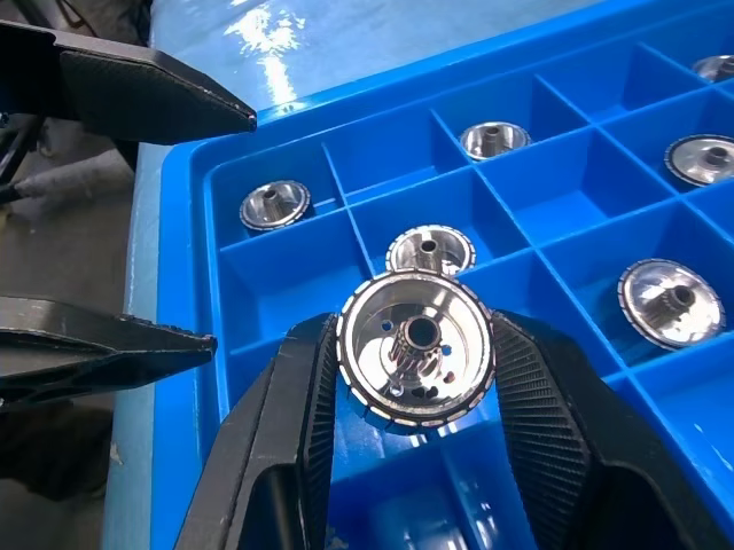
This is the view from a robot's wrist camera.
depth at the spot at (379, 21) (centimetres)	37.3
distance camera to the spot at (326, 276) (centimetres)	19.8
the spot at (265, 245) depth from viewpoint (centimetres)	17.7
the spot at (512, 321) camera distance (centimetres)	9.1
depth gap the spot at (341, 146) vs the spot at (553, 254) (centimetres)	5.2
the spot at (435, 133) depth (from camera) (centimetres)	21.3
